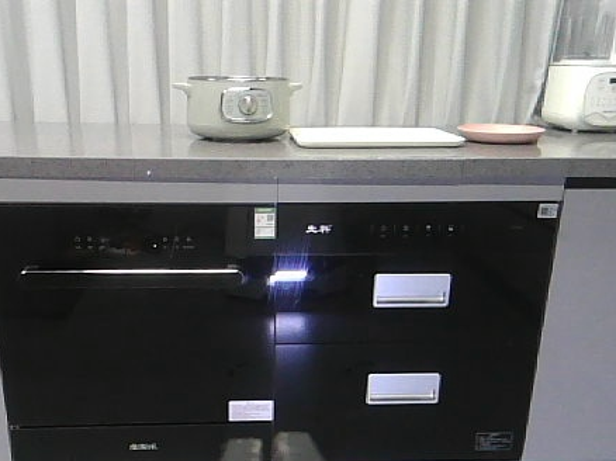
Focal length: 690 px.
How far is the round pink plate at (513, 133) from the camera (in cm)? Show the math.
Real size ≈ 18.2 cm
Endpoints: (460, 133), (543, 133)
Apparent size = 543 − 460 = 83 px
Distance = focal length × real size / apparent size = 690 × 18.2 / 83 = 151.3 cm
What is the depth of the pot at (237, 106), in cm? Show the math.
Real size ≈ 13.4 cm
Endpoints: (237, 76), (237, 139)
Apparent size = 139 − 76 = 63 px
Distance = focal length × real size / apparent size = 690 × 13.4 / 63 = 146.8 cm
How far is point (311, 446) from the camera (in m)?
0.107
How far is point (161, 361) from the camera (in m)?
1.518
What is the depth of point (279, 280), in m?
1.471
